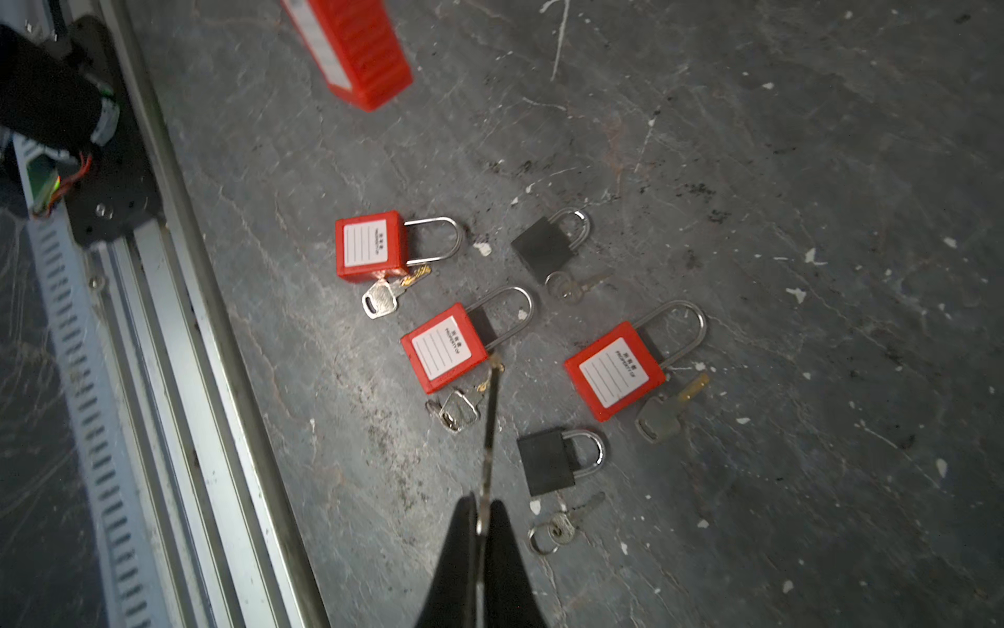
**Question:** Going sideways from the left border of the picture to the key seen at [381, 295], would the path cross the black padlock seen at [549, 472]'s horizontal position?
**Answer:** no

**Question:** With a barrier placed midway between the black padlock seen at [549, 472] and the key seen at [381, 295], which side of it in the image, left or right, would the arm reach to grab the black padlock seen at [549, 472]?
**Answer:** right

